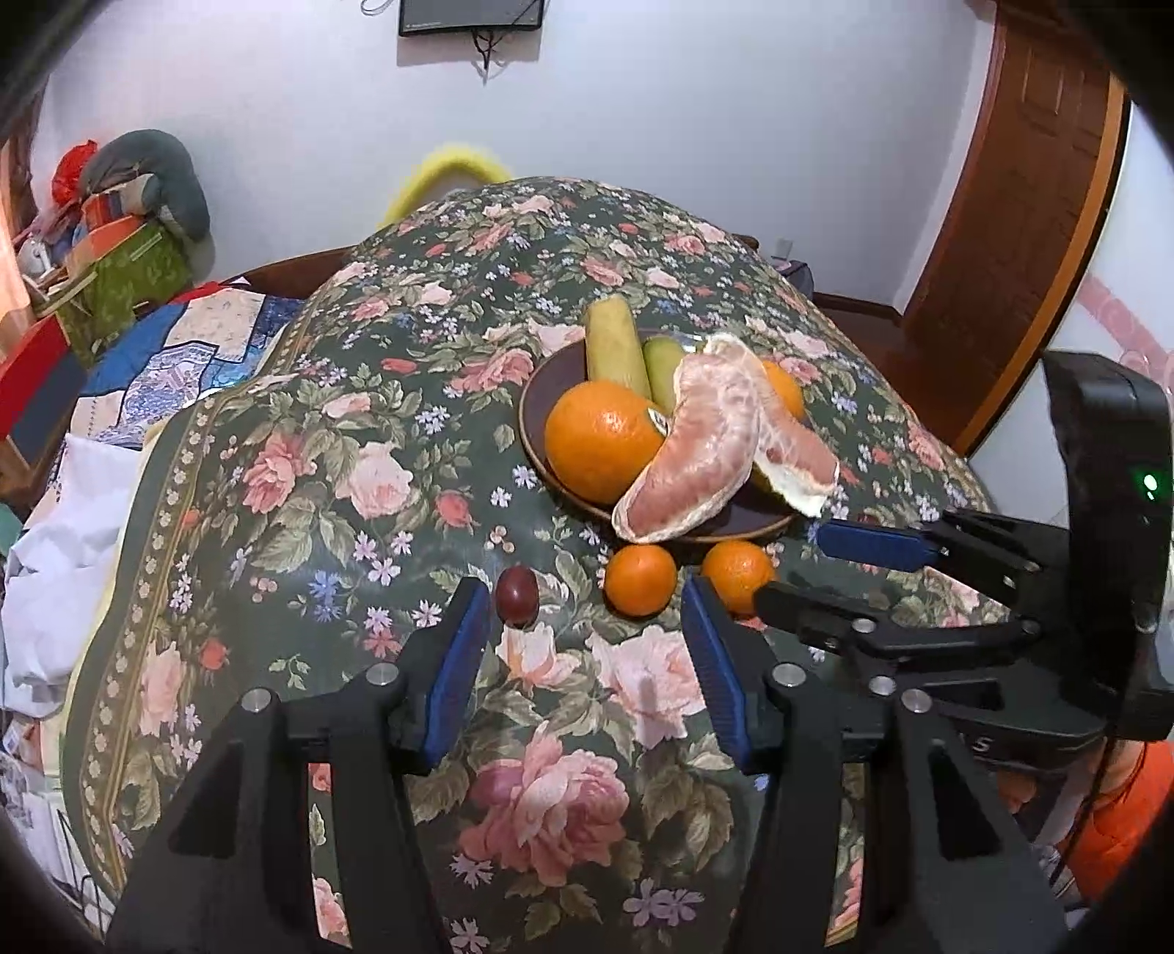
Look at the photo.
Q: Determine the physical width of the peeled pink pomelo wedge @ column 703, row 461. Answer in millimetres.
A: 42mm
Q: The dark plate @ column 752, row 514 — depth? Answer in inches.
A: 9.1in
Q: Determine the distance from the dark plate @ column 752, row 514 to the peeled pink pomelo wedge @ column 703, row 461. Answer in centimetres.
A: 5.7cm
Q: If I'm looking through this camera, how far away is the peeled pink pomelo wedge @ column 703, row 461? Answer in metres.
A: 0.196m
